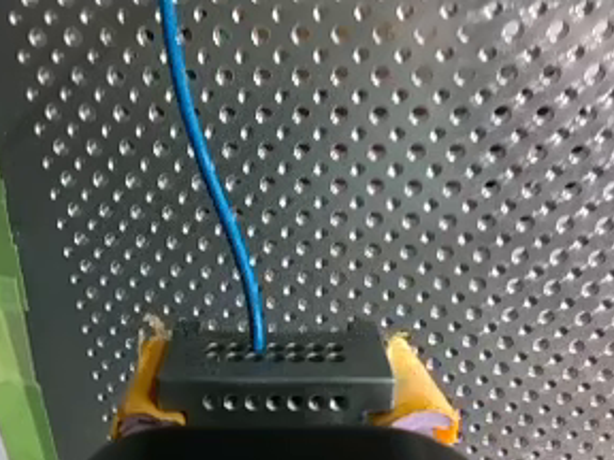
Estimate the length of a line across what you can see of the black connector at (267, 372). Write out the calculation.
Real size ≈ 4.1 cm
Edge pixels: (156, 372), (391, 372)
Apparent size = 391 - 156 = 235 px
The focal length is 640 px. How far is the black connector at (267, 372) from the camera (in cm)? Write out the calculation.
Distance = focal length · real size / apparent size = 640 · 4.1 / 235 = 11.2 cm
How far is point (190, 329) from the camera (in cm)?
12.6
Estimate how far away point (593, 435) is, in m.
0.412
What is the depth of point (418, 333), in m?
0.395
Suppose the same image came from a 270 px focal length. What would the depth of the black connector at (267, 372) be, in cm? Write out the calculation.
Distance = focal length · real size / apparent size = 270 · 4.1 / 235 = 4.7 cm
